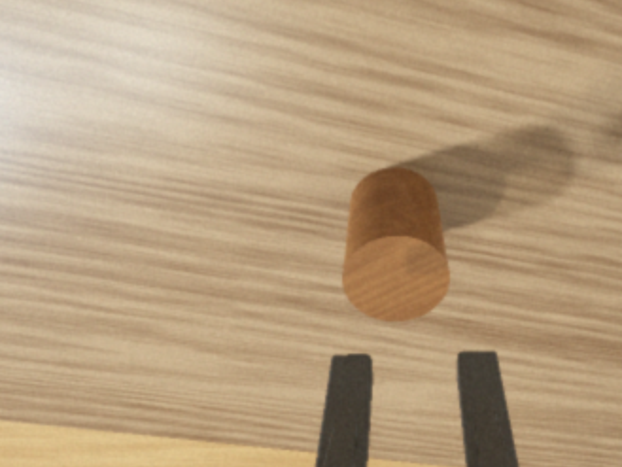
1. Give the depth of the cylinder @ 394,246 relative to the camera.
0.152 meters
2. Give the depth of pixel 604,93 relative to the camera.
0.162 meters
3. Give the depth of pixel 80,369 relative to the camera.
0.255 meters
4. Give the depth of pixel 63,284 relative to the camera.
0.229 meters
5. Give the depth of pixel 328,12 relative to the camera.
0.162 meters
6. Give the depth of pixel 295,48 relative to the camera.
0.169 meters
